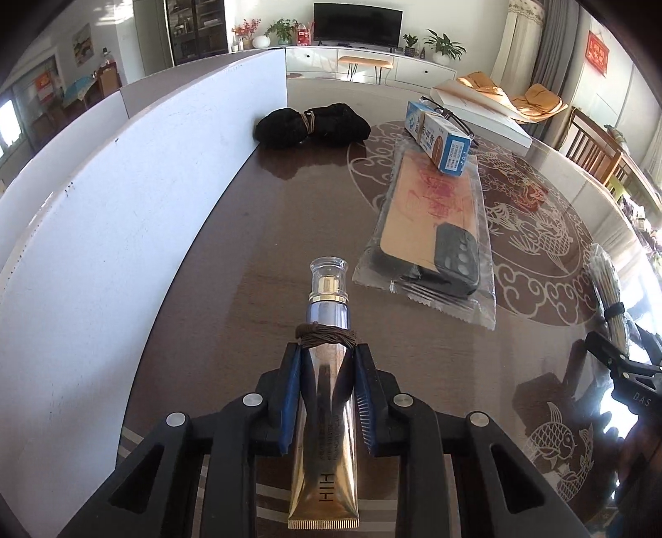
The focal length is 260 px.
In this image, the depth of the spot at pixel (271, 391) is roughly 0.08 m.
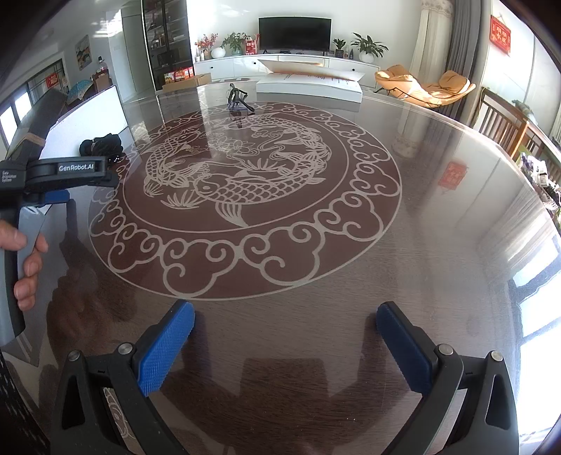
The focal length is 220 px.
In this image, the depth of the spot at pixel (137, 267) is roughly 0.13 m.
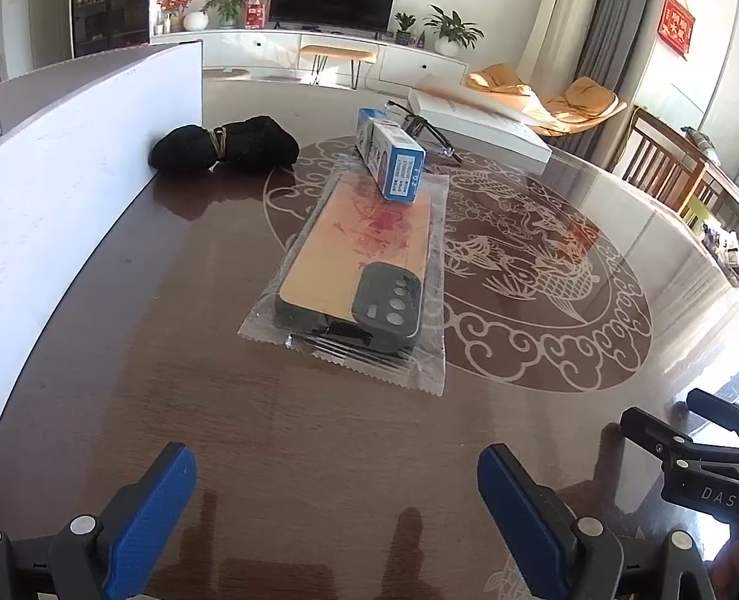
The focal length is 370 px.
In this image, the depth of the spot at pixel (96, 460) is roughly 0.11 m.
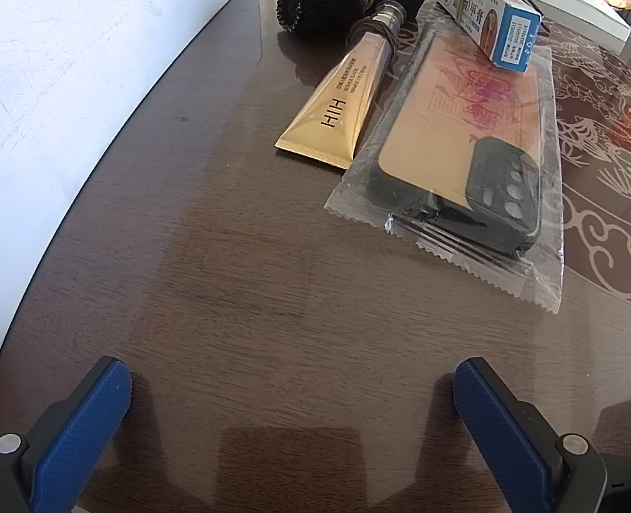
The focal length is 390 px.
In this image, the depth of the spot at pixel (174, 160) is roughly 0.16 m.
